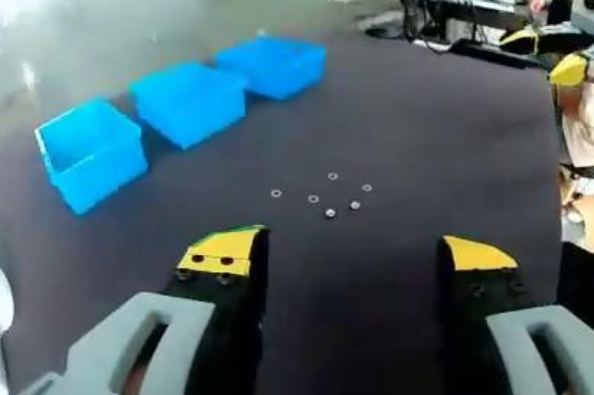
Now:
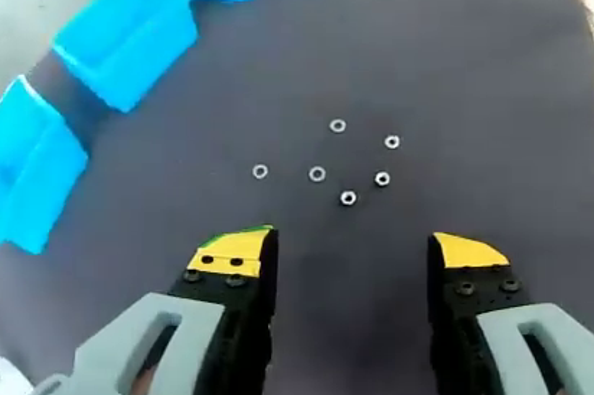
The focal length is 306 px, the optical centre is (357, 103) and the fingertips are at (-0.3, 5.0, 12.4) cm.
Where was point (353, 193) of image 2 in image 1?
[333, 210]
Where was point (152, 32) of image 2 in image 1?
[215, 99]
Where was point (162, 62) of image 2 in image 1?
[216, 124]
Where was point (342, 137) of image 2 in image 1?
[334, 182]
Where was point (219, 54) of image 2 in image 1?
[258, 129]
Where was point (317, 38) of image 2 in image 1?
[330, 127]
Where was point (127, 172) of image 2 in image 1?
[178, 183]
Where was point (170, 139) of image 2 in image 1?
[216, 170]
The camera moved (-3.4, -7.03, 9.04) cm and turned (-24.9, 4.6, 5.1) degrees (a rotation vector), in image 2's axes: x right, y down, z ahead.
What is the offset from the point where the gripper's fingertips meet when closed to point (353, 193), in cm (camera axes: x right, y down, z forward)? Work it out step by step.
Same point in image 1: (333, 210)
Lens distortion: small
With the camera's turn undone = (333, 210) rotated by (24.9, -4.6, -5.1) degrees = (313, 76)
Disparity in y = 76 - 193 = -117 px
Pixels from centre = 76 - 103 = -27 px
Depth = (focal length · move down - pixels from centre · move ahead) / disparity = (306 · (-7.03) - (-27) · 9.04) / (-117) = (-2151.18 - (-244.08)) / (-117) = -1907.1 / (-117) = 16.3 cm
Right of the camera = (x - centre x) · depth / focal length = (353 - 357) · 16.3 / 306 = -0.2 cm
Down from the camera = (y - centre y) · depth / focal length = (193 - 103) · 16.3 / 306 = 4.8 cm
From the fingertips = (right, down, depth) - fingertips = (-0.2, 4.8, 16.3) - (-0.3, 5.0, 12.4) = (0.1, -0.2, 3.9) cm
Between the fingers? no
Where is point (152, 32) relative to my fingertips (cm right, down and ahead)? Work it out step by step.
Same point in image 1: (215, 99)
Lens distortion: too large to triangulate
Estimated depth ≈ 20.8 cm
Right of the camera ≈ -17.1 cm
Down from the camera ≈ -5.9 cm
From the fingertips = (right, down, depth) - fingertips = (-17.1, -5.9, 20.8) - (-0.3, 5.0, 12.4) = (-16.8, -10.9, 8.4) cm
Between the fingers? no
